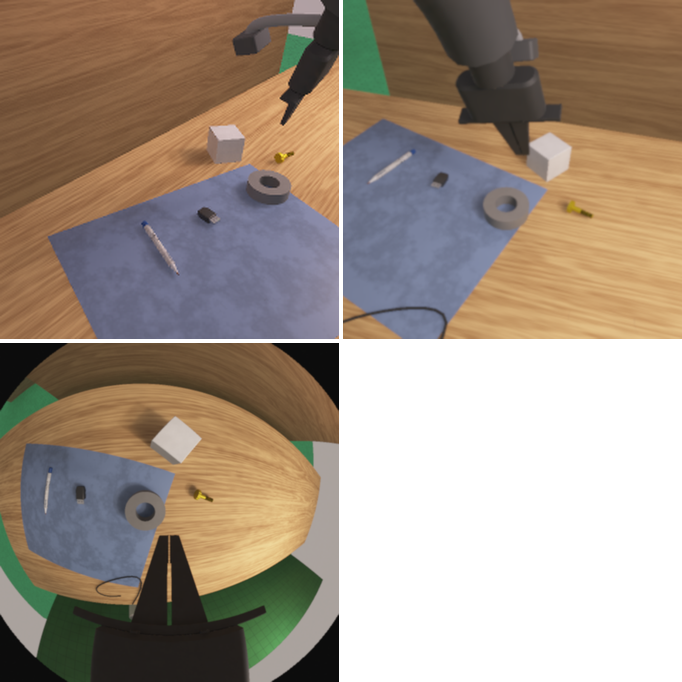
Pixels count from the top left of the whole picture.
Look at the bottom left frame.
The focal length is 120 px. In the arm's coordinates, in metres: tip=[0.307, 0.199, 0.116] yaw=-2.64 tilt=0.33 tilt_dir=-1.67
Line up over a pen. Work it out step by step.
Pen: at (47, 488)
Spot straight below the gripper: (157, 507)
Error right in the picture ≈ -0.218 m
Error up in the picture ≈ 0.052 m
Picture right, in the arm's axes = (cos(yaw), sin(yaw)) = (cos(-2.64), sin(-2.64)) = (-0.877, -0.481)
Picture up, in the arm's axes = (-sin(yaw), cos(yaw)) = (0.481, -0.877)
Move = error right · picture right + error up · picture up = -0.218 · (-0.877, -0.481) + 0.052 · (0.481, -0.877) = (0.216, 0.059) m
Goal = tip + move = (0.307, 0.199) + (0.216, 0.059) = (0.523, 0.258) m
Distance to move = √(0.216² + 0.059²) = 0.224 m
Lined up before the move (within 0.02 m)? 0.224 ≥ 0.02, so no
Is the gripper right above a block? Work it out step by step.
Block: at (175, 441)
Spot straight below the gripper: (157, 507)
Error right in the picture ≈ 0.021 m
Error up in the picture ≈ 0.097 m
Picture right, in the arm's axes = (cos(yaw), sin(yaw)) = (cos(-2.64), sin(-2.64)) = (-0.877, -0.481)
Picture up, in the arm's axes = (-sin(yaw), cos(yaw)) = (0.481, -0.877)
Move = error right · picture right + error up · picture up = 0.021 · (-0.877, -0.481) + 0.097 · (0.481, -0.877) = (0.028, -0.095) m
Goal = tip + move = (0.307, 0.199) + (0.028, -0.095) = (0.335, 0.104) m
Distance to move = √(0.028² + (-0.095)²) = 0.099 m
Lined up (within 0.02 m)? 0.099 ≥ 0.02, so no
